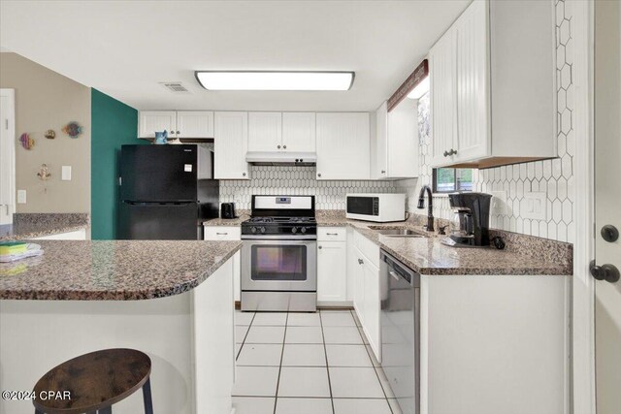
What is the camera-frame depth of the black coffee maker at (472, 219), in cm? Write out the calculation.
Edge pixels: (469, 191), (469, 245)
Real span across the line of sight ≈ 31.3 cm
Span in the image = 245 - 191 = 54 px
Focal length ≈ 310 px
Depth = focal length · real span / span in the image = 310 · 31.3 / 54 = 179.7 cm
